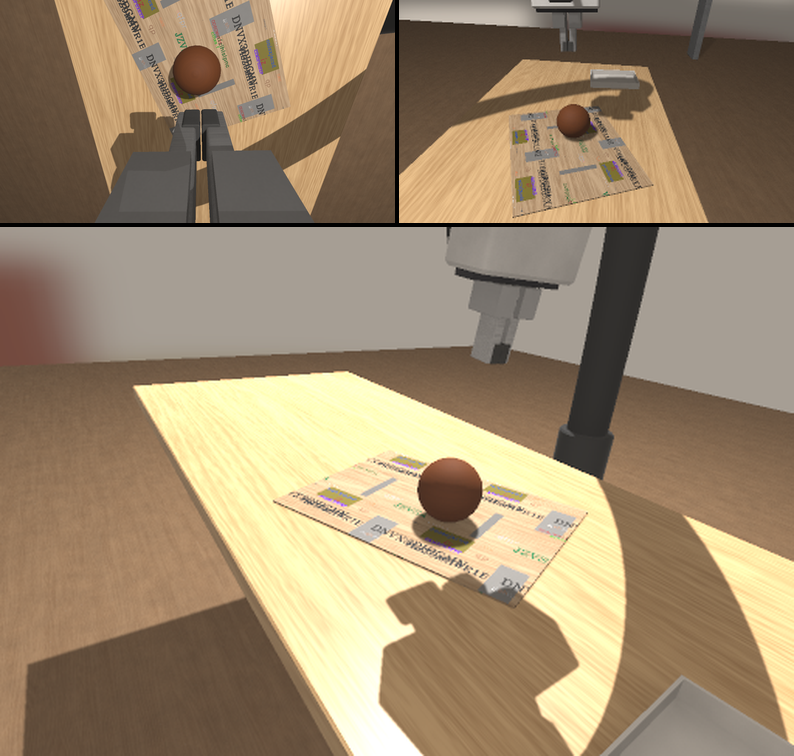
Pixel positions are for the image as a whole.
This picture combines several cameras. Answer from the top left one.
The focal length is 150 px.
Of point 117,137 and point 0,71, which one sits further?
point 0,71

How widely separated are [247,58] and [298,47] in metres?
0.08

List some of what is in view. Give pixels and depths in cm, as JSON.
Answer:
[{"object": "ball", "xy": [196, 70], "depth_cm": 19.3}]

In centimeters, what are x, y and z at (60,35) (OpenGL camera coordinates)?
(-76.7, 43.0, -85.3)

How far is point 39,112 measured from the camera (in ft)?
3.42

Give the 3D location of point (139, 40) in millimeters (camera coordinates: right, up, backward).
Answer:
(-95, 117, -250)

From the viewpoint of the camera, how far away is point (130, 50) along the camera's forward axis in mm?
257

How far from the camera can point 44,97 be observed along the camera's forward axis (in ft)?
3.28

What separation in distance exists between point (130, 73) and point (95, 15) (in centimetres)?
10.0

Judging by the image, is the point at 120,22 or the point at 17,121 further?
the point at 17,121

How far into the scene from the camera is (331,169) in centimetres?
107.2

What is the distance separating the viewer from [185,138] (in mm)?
72

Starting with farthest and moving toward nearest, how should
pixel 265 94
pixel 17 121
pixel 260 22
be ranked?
1. pixel 17 121
2. pixel 265 94
3. pixel 260 22

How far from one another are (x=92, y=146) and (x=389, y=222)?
7.874 ft

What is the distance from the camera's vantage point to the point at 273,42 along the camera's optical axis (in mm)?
240

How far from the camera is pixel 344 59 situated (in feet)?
0.80

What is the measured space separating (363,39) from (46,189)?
6.708ft

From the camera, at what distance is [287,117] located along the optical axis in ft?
0.94
